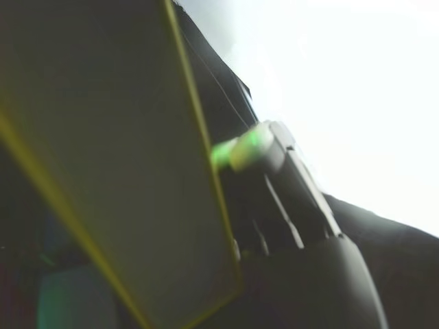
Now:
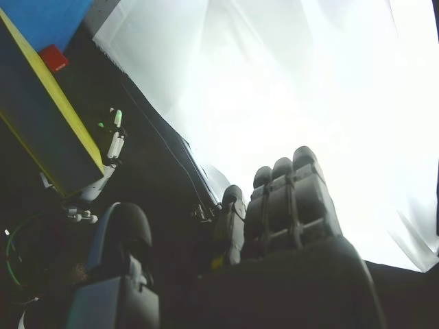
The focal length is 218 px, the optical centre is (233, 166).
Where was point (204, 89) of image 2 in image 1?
[277, 17]
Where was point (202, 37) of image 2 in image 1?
out of view
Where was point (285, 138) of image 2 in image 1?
[394, 88]
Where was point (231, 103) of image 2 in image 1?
[317, 35]
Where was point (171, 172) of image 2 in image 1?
[230, 130]
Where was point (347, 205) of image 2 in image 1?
out of view
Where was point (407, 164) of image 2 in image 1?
out of view
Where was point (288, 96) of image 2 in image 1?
[421, 15]
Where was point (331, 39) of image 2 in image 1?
out of view
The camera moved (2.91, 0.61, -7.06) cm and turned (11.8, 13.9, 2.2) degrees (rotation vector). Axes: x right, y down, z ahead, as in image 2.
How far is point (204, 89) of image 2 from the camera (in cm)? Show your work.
In image 1: (277, 17)
Lens distortion: too large to triangulate
Depth ≈ 35.4 cm
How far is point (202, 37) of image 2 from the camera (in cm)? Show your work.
In image 1: out of view, so can't triangulate
Depth ≈ 29.4 cm
